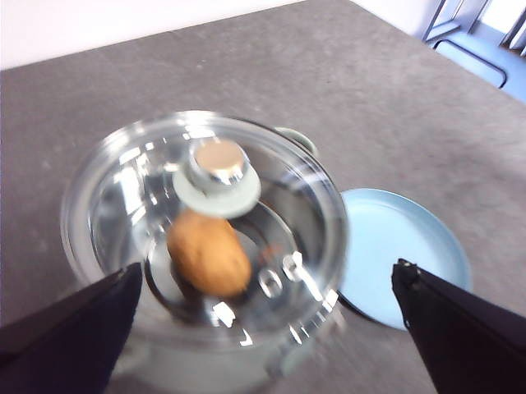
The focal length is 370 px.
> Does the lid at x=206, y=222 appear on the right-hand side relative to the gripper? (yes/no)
no
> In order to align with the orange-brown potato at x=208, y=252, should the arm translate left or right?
left
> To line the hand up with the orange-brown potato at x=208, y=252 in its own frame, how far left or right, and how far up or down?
left 2.2 inches, down 3.7 inches
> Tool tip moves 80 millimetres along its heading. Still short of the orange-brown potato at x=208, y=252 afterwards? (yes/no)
yes
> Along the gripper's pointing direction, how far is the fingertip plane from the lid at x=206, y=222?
8.3 inches
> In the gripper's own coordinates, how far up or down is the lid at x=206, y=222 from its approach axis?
down 3.0 inches
